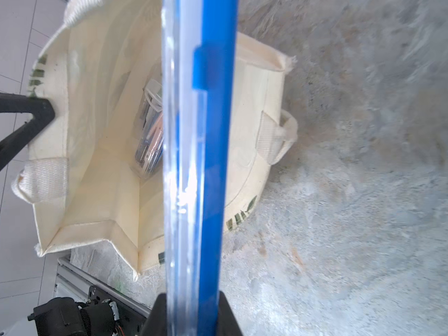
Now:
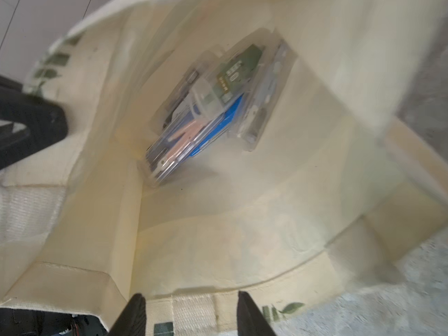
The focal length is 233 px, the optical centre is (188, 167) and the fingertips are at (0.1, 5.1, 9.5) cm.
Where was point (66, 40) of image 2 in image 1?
[39, 60]
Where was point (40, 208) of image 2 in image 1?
[54, 174]
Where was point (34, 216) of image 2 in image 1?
[52, 181]
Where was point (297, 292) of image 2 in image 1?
[252, 191]
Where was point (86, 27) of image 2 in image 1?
[46, 51]
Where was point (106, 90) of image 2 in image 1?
[71, 88]
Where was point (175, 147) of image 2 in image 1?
[153, 140]
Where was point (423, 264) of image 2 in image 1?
[348, 140]
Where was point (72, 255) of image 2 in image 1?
[88, 215]
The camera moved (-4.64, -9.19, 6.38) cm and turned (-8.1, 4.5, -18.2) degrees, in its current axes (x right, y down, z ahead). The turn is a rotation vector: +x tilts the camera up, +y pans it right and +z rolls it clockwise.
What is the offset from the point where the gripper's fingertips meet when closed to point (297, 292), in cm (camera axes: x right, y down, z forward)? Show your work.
Match in image 1: (252, 191)
Lens distortion: small
Without the rotation = (252, 191) rotated by (8.1, -4.5, 18.2) degrees = (227, 174)
Disparity in y = 174 - 292 = -118 px
Pixels from centre = 174 - 167 = 7 px
Depth = (focal length × move down - pixels from centre × move ahead) / disparity = (233 × (-9.19) - 7 × 6.38) / (-118) = (-2141.27 - 44.66) / (-118) = -2185.93 / (-118) = 18.5 cm
Right of the camera ≈ 8.7 cm
Down from the camera ≈ 9.2 cm
Offset = (right, down, depth) - fingertips = (8.7, 9.2, 18.5) - (0.1, 5.1, 9.5) = (8.6, 4.1, 9.0) cm
Would the fingertips close on that exact spot? no
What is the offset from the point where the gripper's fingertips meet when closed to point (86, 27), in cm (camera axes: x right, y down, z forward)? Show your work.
Match in image 1: (46, 51)
Lens distortion: small, but non-square pixels can throw off triangulation
Depth by eye ≈ 7.8 cm
Right of the camera ≈ -3.4 cm
Down from the camera ≈ -4.4 cm
Offset = (right, down, depth) - fingertips = (-3.4, -4.4, 7.8) - (0.1, 5.1, 9.5) = (-3.5, -9.5, -1.7) cm
Would the fingertips close on that exact spot? no
